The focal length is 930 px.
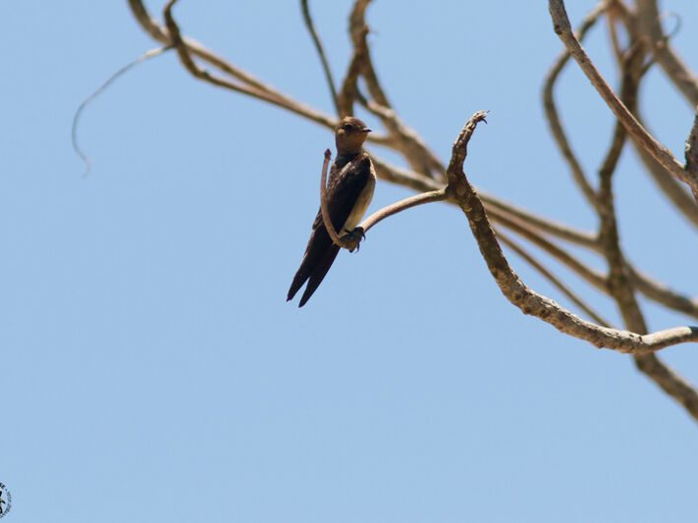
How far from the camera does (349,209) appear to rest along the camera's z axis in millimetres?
6801

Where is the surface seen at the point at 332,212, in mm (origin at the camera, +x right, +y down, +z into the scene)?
(-120, -355, 6713)

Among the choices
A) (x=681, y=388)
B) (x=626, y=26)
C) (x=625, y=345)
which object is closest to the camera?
(x=625, y=345)

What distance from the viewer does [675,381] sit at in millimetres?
9912

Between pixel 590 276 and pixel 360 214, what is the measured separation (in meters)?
4.80

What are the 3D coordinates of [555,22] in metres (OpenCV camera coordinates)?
(1.16, -1.35, 5.23)

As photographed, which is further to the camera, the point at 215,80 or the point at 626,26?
the point at 626,26

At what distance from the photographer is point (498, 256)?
4786 mm

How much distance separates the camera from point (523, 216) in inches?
448

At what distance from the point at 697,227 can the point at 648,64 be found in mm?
2531

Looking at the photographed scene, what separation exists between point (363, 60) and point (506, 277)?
5943 millimetres

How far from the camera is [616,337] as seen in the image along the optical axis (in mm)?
5069

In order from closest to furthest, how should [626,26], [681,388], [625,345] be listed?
[625,345], [681,388], [626,26]

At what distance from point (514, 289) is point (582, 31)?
7798 millimetres

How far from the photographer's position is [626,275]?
34.8 feet

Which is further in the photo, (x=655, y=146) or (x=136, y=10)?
(x=136, y=10)

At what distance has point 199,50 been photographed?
11.6 metres

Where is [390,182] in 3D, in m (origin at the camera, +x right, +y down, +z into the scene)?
(0.45, -0.88, 10.24)

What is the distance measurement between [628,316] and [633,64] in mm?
2833

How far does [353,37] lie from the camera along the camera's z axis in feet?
34.2

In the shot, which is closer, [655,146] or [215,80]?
[655,146]

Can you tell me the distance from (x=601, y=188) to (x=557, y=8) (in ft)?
16.6

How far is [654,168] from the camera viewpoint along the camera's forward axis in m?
12.0
